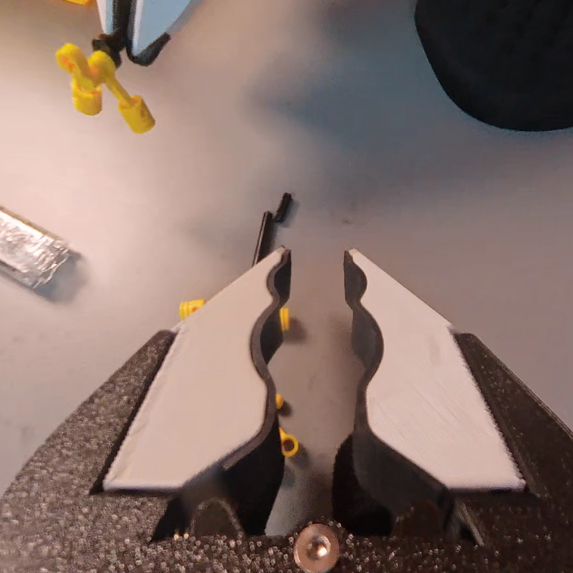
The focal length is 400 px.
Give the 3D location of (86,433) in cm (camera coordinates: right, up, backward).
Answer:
(-3.5, -2.7, -7.5)

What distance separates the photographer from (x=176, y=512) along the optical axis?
62 millimetres

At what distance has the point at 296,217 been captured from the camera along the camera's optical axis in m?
0.191

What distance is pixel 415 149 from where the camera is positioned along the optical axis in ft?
0.660

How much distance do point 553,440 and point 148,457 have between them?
0.071m

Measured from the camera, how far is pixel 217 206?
19.7 cm

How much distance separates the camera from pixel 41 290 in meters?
0.186

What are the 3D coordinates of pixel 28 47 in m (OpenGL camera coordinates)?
(-0.142, 0.133, -0.243)

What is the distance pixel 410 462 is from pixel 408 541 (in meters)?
0.015

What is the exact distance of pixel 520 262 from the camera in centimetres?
17.4

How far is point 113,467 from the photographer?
2.69 inches

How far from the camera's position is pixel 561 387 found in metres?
0.153

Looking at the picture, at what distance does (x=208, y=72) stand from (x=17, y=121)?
10.1 cm

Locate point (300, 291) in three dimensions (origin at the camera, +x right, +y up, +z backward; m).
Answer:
(0.008, -0.003, -0.178)

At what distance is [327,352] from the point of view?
166 millimetres

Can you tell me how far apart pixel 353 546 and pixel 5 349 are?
17.7 cm
